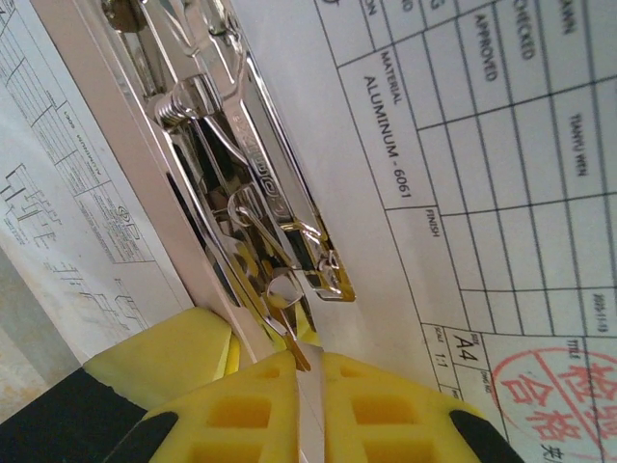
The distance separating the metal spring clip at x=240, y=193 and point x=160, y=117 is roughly 2.5 centimeters.
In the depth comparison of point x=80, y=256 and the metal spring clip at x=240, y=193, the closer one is the metal spring clip at x=240, y=193.
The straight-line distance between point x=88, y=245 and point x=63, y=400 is 8.0 centimeters.
